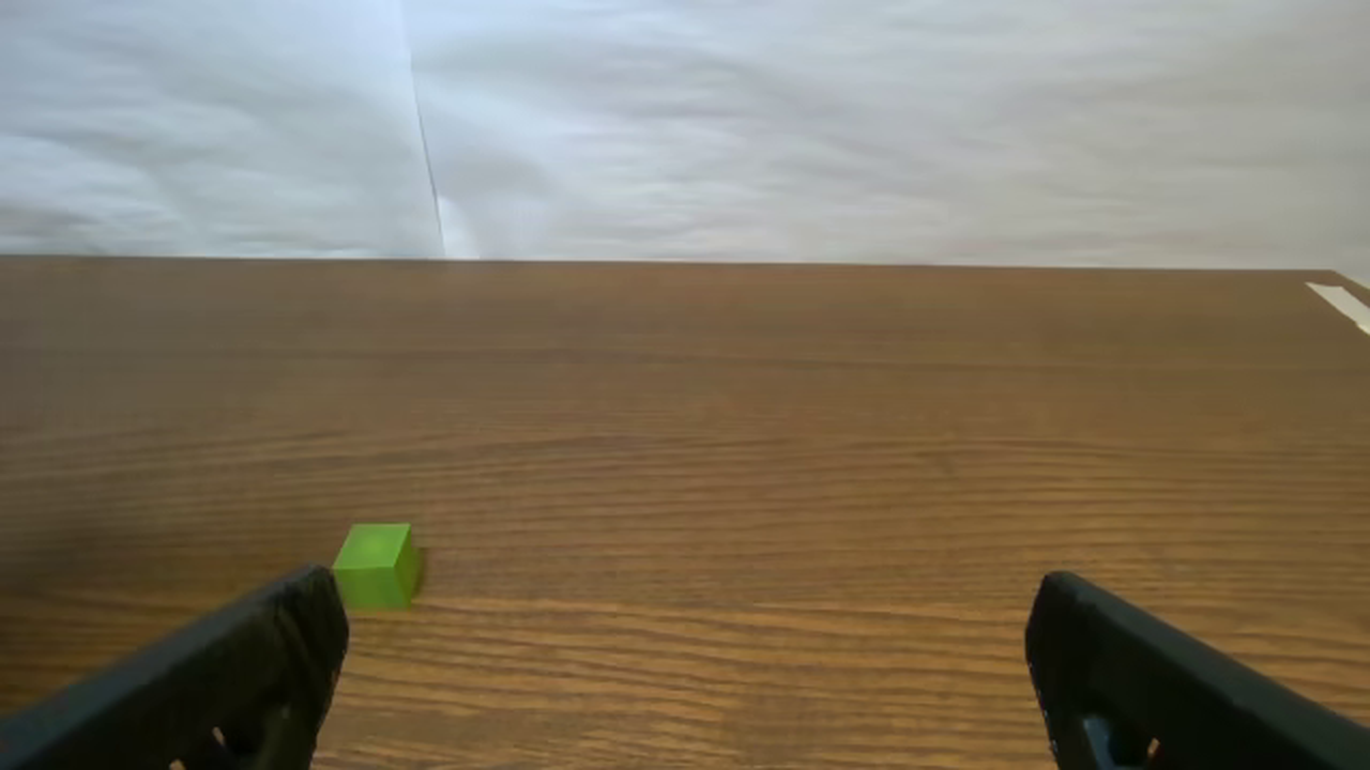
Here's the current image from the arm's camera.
**Grasp planning: width of the green cube at (377,565)?**
1.4 in or so.

**Give me the range from the camera to the green cube at (377,565).**
The depth is 11.5 in.

